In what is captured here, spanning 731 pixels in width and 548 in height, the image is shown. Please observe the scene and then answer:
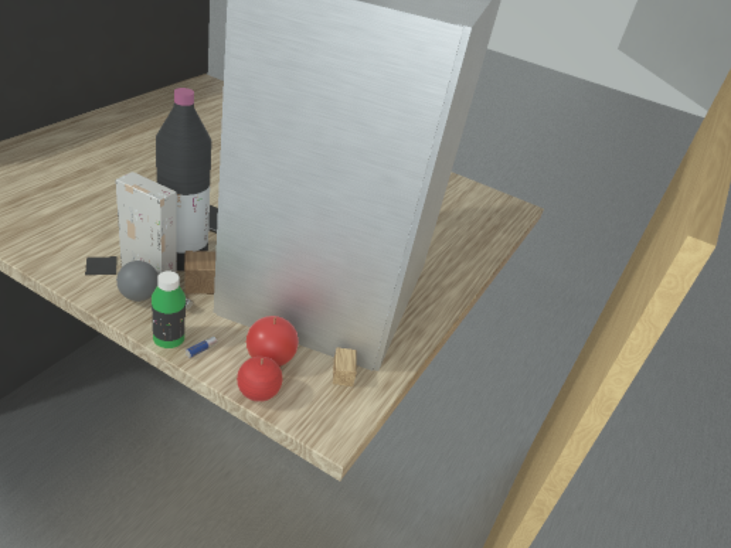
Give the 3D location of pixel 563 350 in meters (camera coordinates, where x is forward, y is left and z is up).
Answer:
(2.295, -0.693, -0.270)

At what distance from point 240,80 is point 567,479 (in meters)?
0.601

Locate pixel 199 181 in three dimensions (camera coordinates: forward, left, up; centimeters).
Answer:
(103.4, 27.1, 15.0)

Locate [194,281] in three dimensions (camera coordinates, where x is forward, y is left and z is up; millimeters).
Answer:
(1061, 287, -12)

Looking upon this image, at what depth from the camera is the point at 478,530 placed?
1.642 m

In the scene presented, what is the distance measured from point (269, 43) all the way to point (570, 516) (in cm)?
148.6

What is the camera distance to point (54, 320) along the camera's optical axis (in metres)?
1.743

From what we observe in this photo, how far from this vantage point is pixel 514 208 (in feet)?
5.025

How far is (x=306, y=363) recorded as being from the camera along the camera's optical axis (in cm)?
99.6

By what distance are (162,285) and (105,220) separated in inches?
14.97

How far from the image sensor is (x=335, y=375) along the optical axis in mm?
958

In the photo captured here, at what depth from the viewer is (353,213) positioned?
34.12 inches

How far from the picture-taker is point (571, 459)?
642mm

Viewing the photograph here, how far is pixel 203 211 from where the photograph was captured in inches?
42.38

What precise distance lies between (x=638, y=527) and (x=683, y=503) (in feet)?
0.633

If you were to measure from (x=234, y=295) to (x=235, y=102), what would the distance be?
12.43 inches

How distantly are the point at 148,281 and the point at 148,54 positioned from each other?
2.923 feet

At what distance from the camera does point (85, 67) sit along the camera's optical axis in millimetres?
1490
